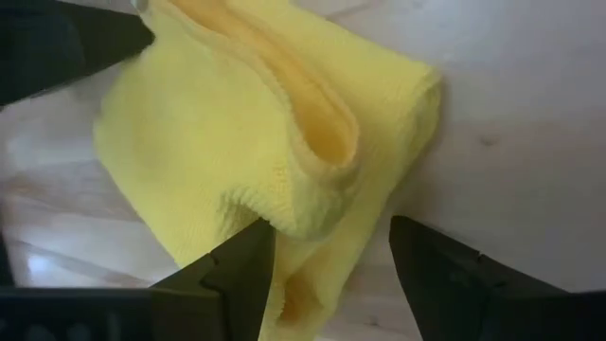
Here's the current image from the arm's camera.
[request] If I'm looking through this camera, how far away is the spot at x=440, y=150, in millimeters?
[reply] I'd estimate 100 mm.
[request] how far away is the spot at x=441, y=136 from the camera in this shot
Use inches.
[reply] The spot at x=441, y=136 sits about 3.9 in away.
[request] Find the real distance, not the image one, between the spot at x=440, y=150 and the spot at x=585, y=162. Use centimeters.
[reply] Close to 3.6 cm.
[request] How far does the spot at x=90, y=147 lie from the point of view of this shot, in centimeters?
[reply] Roughly 23.2 cm.
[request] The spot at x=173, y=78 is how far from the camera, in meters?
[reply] The depth is 0.152 m.
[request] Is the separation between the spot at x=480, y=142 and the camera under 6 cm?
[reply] Nope.
